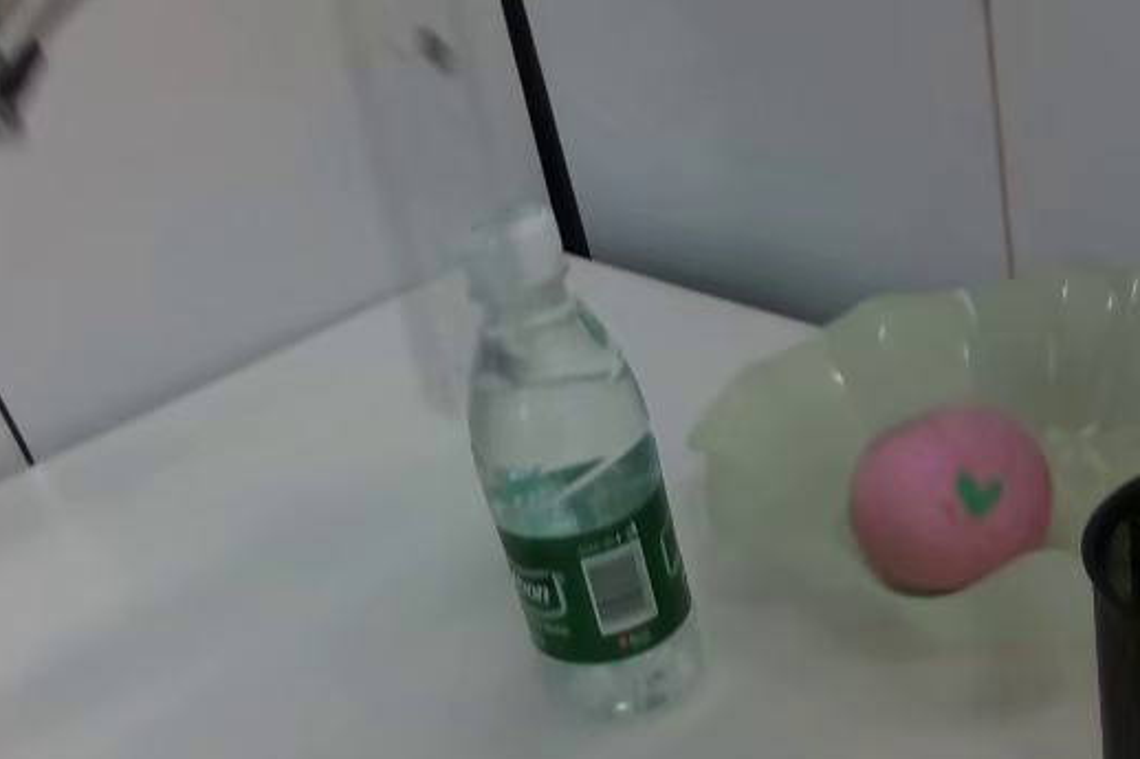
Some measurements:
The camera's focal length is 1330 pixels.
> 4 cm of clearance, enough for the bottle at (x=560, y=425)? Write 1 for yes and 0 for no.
0
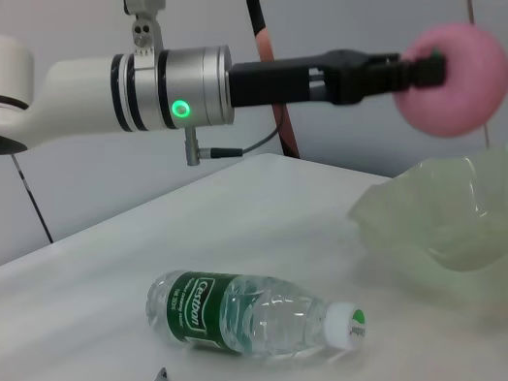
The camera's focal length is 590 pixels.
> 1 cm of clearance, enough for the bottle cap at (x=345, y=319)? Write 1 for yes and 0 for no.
0
